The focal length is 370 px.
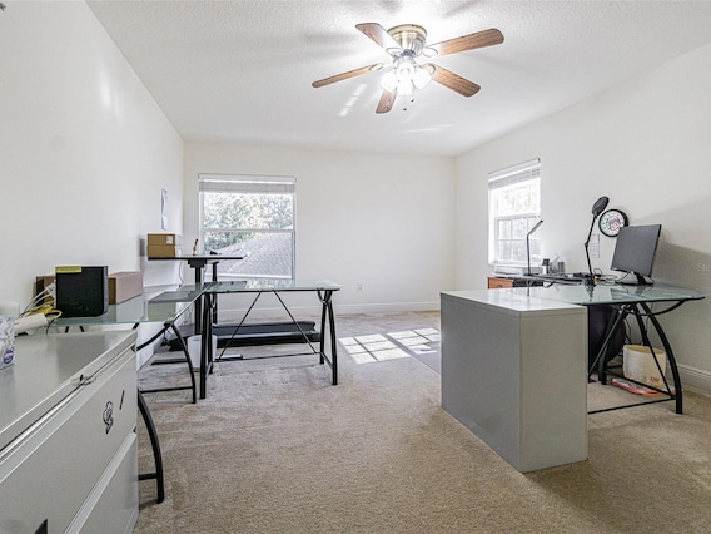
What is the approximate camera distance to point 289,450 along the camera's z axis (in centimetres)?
196

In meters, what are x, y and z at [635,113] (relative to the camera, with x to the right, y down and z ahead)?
(2.49, -1.37, 3.38)

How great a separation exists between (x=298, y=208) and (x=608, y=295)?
13.9 ft

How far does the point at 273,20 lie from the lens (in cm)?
244

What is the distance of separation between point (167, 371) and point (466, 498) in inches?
105

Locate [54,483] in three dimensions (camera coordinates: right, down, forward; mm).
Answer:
(-643, 461, 761)

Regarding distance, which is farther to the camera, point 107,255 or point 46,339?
point 107,255

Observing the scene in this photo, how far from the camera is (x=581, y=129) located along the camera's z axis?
12.9 feet

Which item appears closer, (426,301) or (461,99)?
(461,99)

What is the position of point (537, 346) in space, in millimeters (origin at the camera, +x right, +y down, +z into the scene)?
(880, 386, 1824)

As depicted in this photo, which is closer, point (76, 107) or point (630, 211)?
point (76, 107)

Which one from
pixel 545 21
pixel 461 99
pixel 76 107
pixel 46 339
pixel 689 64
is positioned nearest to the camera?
pixel 46 339

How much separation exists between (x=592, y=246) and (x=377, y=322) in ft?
8.95

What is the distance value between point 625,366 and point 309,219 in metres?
4.19

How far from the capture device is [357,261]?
5.94 metres

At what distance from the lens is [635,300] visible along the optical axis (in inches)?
87.6

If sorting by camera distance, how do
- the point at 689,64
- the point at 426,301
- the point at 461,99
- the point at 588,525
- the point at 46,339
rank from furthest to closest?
the point at 426,301
the point at 461,99
the point at 689,64
the point at 588,525
the point at 46,339

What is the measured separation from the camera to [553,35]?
2.69m

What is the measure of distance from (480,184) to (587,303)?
3.93 m

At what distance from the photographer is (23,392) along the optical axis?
2.56 ft

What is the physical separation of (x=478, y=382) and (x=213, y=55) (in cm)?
304

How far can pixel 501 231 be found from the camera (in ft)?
17.5

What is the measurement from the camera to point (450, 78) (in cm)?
272
